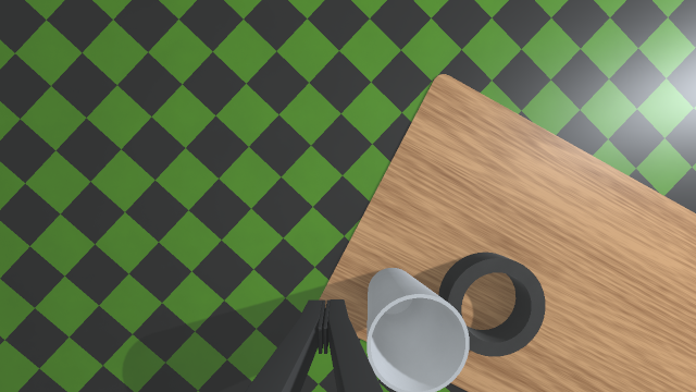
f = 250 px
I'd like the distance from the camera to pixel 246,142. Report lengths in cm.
27.8 centimeters
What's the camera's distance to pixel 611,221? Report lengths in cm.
29.4 centimeters
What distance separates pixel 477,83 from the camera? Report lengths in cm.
28.4 centimeters
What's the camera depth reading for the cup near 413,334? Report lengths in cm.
24.8 centimeters
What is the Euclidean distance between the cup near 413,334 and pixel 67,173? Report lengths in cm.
40.2 centimeters
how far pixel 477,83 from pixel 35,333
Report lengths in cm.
56.4 centimeters
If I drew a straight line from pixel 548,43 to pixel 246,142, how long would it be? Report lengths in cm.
35.7 centimeters
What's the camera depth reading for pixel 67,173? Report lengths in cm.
27.2 centimeters
